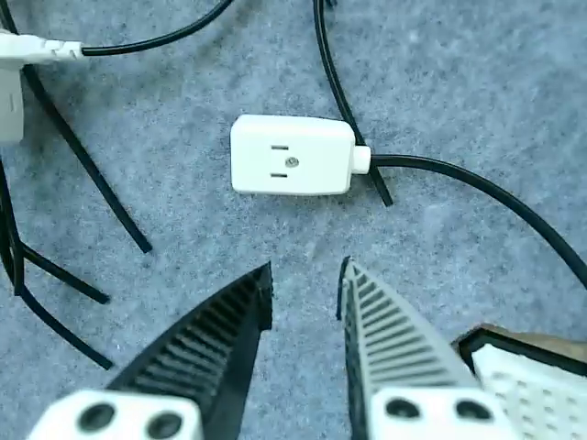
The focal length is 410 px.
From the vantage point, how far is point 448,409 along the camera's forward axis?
0.073 metres

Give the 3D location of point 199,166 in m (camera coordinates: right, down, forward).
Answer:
(-0.044, -0.025, 0.196)

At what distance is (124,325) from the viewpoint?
0.227m

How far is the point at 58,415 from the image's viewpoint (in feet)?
0.232

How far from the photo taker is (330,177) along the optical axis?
15.7 centimetres

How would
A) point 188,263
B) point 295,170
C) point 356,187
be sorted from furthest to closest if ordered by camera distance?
point 188,263
point 356,187
point 295,170

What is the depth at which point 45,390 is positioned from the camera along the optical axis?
249 mm

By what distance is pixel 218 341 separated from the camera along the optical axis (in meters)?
0.096

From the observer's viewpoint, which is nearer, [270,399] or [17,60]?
[17,60]

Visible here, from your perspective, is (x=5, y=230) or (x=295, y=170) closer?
(x=295, y=170)

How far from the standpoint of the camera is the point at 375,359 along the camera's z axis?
8.8cm

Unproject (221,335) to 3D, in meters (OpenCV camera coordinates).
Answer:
(-0.017, 0.027, 0.098)

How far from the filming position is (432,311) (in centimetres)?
19.4

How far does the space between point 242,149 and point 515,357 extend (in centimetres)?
15.2

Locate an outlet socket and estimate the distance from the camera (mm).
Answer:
[292,156], 155 mm

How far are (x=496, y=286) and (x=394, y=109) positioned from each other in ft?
0.298

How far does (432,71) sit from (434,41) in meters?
0.011

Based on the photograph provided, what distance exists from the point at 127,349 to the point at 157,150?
0.113 m
